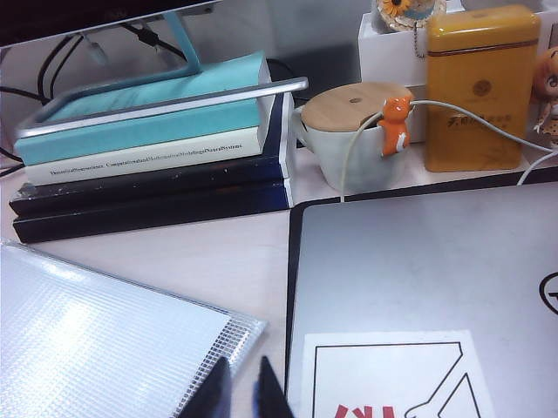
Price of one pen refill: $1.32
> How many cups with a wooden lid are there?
Just one.
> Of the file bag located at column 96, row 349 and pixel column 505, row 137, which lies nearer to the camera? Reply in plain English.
It looks like the file bag located at column 96, row 349 is nearer.
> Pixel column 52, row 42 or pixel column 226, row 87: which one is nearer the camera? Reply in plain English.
Pixel column 226, row 87 sits closer.
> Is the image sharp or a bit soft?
It is a bit soft and grainy, so the fine print is hard to read.
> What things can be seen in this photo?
A desk holds stacked books, a lidded cup, a yellow-brown tin, a silver laptop, a clear textured pouch, cables and small figurines.
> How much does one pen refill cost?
$1.32
